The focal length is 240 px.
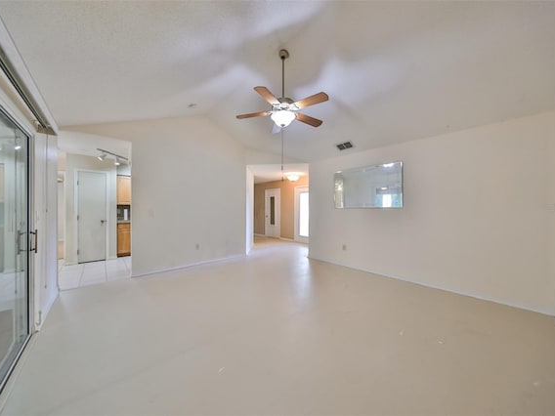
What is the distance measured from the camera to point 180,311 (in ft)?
9.19

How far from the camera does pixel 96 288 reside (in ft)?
11.8

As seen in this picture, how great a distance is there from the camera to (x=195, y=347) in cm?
208

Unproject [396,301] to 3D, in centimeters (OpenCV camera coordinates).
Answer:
(156, 123, 318)

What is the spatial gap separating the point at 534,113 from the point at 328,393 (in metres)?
3.70

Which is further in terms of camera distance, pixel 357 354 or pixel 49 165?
pixel 49 165

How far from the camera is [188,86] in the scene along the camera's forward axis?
10.5ft

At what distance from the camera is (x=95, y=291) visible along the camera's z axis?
3462 millimetres

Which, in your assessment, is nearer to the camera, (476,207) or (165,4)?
(165,4)

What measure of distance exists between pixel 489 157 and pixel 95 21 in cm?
435

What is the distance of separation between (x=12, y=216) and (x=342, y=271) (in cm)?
456

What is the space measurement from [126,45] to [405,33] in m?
2.52

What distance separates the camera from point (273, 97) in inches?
100

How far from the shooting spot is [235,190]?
228 inches

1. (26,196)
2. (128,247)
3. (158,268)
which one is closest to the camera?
(26,196)

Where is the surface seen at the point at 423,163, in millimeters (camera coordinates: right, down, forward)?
(2291, -697, 3810)

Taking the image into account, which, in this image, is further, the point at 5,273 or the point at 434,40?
the point at 434,40

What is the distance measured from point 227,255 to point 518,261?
494cm

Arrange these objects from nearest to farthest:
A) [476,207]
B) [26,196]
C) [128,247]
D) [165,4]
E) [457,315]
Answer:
1. [165,4]
2. [26,196]
3. [457,315]
4. [476,207]
5. [128,247]

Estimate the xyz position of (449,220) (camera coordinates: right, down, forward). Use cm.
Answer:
(249, 18, 352)

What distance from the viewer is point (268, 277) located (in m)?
4.16

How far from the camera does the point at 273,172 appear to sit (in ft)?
23.1

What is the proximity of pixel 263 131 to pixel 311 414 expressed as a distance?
4438 millimetres
